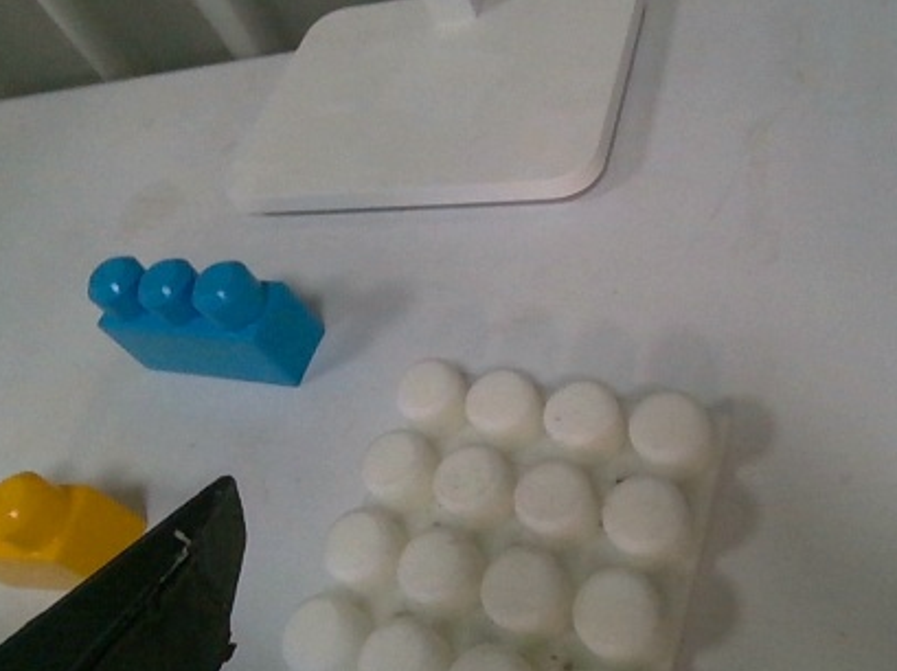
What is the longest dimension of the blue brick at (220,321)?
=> Probably 9.8cm.
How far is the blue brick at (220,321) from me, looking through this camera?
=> 35.2cm from the camera.
